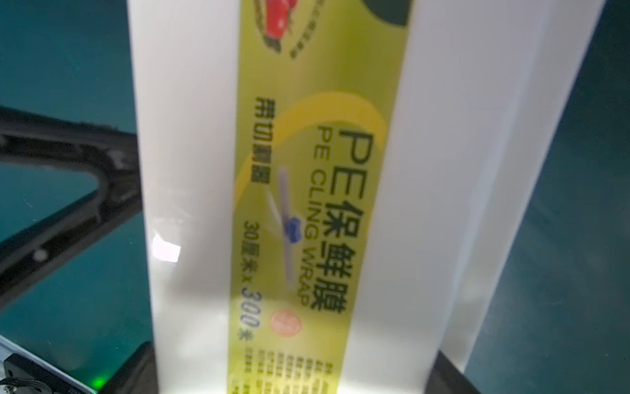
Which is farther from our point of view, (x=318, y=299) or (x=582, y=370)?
(x=582, y=370)

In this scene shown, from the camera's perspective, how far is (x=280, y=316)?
0.08 meters

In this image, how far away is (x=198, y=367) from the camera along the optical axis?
0.275 ft

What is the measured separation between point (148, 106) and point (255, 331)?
55mm

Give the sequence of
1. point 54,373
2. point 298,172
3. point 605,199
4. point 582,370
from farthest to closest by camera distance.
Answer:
point 54,373
point 582,370
point 605,199
point 298,172

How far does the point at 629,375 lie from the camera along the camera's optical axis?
0.17m

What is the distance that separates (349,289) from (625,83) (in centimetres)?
13.4

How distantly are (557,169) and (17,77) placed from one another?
30.6 centimetres

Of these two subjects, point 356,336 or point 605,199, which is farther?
point 605,199

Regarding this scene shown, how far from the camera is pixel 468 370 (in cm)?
18.9

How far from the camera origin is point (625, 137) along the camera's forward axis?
13.9 centimetres

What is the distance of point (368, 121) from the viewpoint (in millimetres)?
64

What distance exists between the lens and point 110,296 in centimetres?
23.8

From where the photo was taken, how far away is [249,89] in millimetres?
61

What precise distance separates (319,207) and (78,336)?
0.31 metres

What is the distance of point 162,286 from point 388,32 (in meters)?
0.07

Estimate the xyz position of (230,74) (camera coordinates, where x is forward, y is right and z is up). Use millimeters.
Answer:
(60, -16, 22)

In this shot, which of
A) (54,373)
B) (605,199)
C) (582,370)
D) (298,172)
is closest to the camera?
(298,172)

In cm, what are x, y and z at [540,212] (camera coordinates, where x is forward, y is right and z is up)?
(15.4, 9.7, -0.6)

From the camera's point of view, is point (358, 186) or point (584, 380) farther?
point (584, 380)

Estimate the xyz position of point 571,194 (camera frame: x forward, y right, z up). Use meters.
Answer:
(0.149, 0.106, 0.001)

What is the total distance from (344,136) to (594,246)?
0.15 m

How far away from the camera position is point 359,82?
0.200ft
